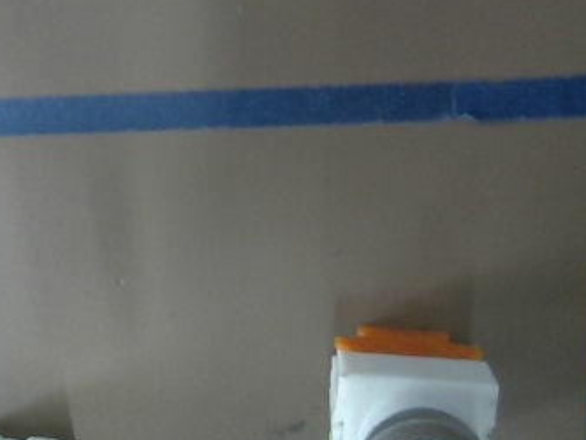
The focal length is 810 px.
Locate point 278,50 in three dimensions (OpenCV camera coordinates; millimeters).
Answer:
(-4, -42, 206)

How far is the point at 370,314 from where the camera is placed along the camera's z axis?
0.22m

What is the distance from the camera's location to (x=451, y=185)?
213 millimetres

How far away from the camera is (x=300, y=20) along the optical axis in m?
0.20

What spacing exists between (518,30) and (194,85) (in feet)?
0.26

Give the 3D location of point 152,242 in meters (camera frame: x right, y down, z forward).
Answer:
(-0.038, 0.006, 0.218)

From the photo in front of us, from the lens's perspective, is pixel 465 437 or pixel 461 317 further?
pixel 461 317

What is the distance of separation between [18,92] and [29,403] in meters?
0.09

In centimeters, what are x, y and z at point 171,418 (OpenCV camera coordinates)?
(-3.5, 5.7, 23.1)

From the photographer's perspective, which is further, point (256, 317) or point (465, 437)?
point (256, 317)

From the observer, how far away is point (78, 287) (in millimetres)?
222

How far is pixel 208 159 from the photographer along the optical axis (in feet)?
0.70

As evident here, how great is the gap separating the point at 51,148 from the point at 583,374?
15.4cm

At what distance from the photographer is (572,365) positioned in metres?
0.22

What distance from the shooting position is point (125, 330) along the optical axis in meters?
0.23

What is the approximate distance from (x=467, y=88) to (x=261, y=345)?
8.6cm

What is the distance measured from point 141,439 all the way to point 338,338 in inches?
2.67

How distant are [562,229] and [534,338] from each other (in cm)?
3.0

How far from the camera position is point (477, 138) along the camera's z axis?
0.688ft

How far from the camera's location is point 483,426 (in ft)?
0.62

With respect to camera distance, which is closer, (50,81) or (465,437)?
(465,437)
